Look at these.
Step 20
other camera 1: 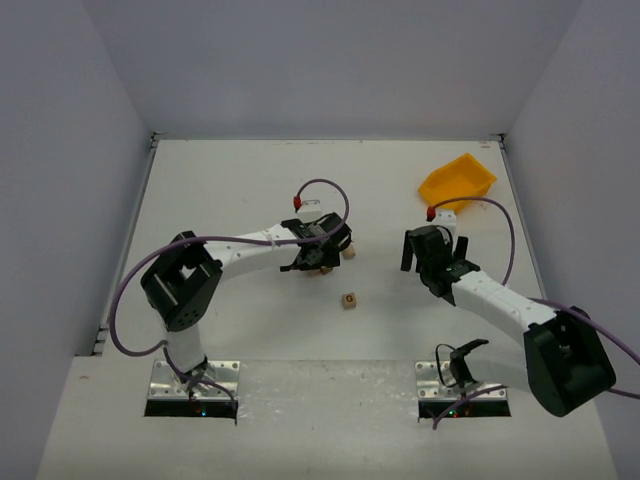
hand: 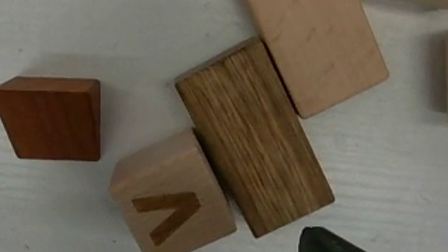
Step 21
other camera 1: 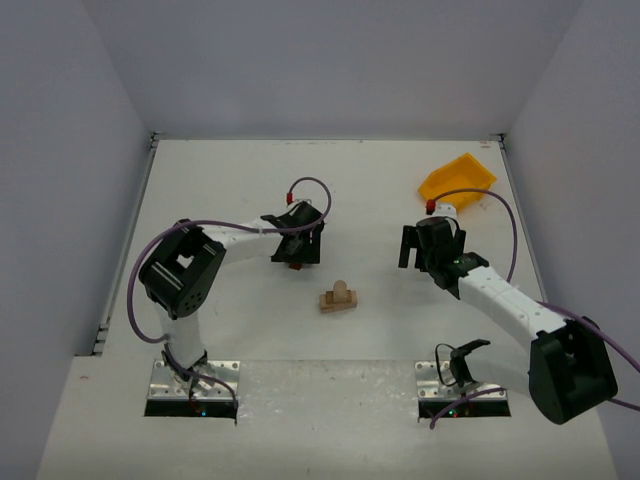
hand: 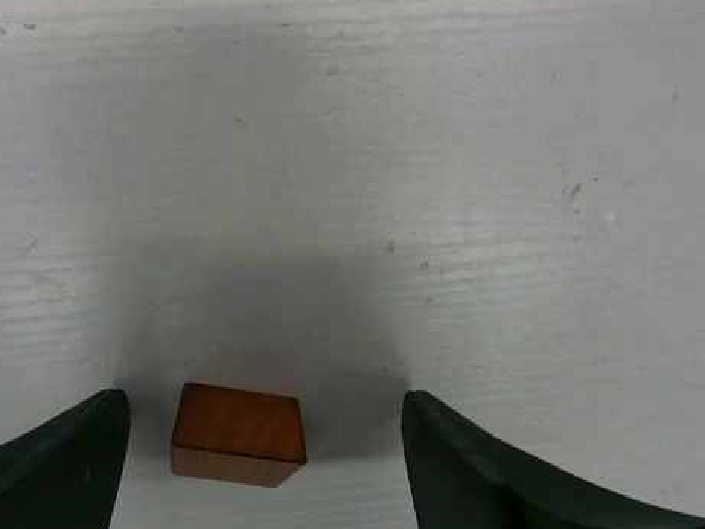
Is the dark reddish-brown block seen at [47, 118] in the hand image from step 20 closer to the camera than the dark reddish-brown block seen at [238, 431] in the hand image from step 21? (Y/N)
N

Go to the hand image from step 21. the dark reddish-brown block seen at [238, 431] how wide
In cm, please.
roughly 3.1 cm

